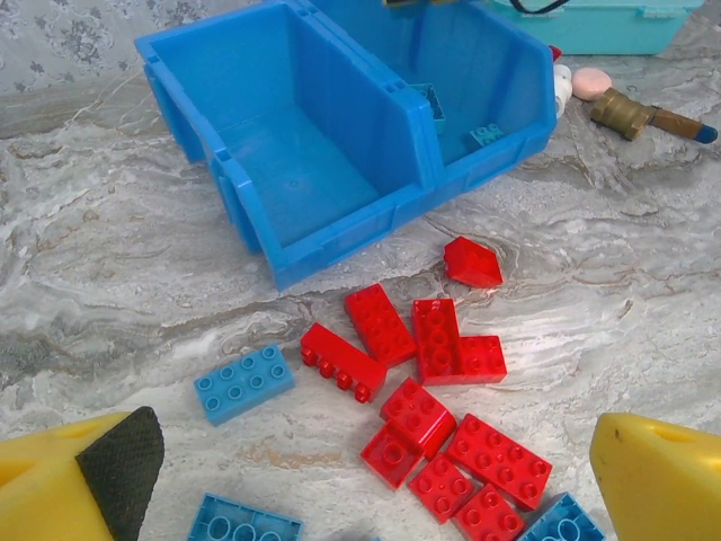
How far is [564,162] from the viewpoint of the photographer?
1.552 feet

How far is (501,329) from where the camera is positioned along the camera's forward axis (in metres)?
0.36

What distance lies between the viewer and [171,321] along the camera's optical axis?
35.6 centimetres

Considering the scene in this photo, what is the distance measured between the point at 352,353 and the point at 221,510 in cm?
12.7

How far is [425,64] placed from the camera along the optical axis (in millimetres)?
522

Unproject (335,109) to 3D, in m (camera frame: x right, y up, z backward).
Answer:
(-0.030, 0.158, -0.433)

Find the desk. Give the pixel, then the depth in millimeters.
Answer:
[113,282], 373 millimeters

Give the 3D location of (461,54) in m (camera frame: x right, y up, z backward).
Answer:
(0.101, 0.231, -0.467)

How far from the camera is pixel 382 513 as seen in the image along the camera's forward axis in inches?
11.32

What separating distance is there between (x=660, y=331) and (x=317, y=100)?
38.6 cm

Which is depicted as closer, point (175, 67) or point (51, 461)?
point (51, 461)

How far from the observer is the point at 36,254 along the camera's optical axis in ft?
1.27

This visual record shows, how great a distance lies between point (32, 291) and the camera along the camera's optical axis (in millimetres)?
366

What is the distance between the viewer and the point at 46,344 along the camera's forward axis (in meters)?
0.34

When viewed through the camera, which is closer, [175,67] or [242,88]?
[175,67]

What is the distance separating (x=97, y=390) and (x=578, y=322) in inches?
15.03

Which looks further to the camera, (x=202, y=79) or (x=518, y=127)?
(x=518, y=127)

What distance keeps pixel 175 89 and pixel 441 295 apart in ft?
0.89
